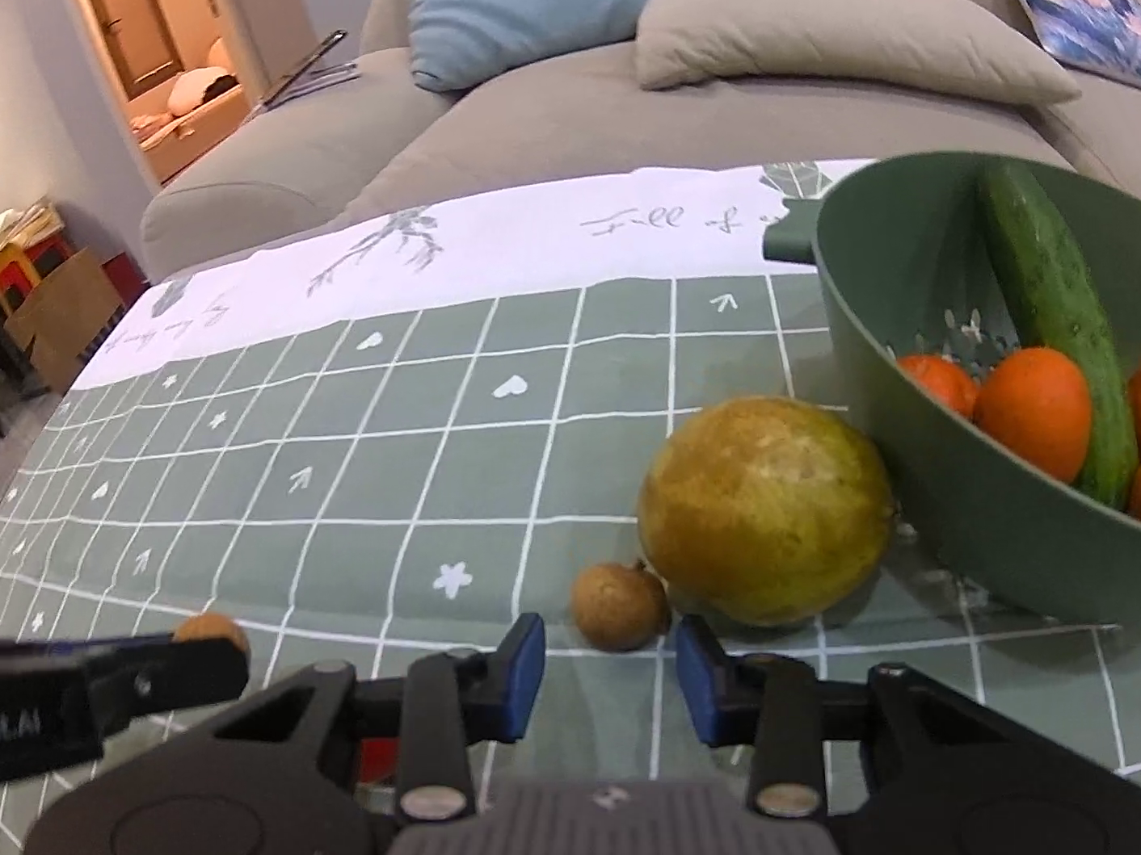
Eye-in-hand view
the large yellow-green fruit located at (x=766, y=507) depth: 14 cm.
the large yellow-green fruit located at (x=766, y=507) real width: 7 cm.
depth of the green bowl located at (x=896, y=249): 21 cm.
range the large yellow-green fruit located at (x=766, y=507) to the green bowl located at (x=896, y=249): 15 cm.
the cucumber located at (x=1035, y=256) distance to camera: 16 cm.
